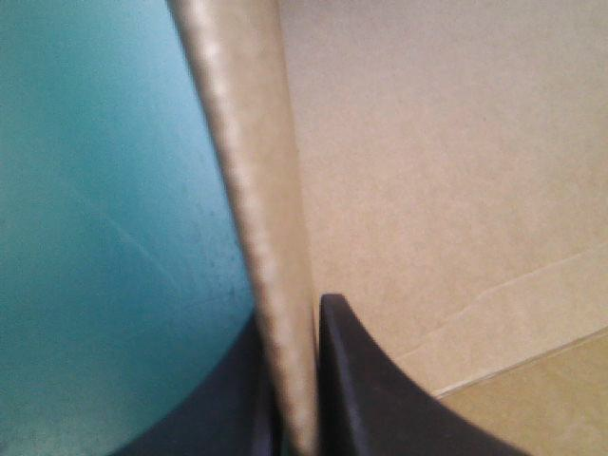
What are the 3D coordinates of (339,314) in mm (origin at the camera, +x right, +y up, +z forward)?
(9, -24, 102)

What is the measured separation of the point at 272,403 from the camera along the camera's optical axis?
0.239 feet

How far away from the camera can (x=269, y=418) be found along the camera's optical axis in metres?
0.067

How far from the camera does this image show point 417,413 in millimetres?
67

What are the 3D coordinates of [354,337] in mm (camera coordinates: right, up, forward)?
(11, -26, 92)

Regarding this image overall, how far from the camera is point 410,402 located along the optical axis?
0.071 m

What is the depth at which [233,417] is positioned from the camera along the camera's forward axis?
6.7cm

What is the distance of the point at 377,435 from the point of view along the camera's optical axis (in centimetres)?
6.1

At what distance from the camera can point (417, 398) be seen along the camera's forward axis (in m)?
0.072

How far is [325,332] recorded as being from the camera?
9.7 cm

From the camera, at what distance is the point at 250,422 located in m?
0.066

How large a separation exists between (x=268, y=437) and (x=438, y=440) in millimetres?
22

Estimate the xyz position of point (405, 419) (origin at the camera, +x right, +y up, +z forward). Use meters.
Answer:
(0.015, -0.030, 0.066)
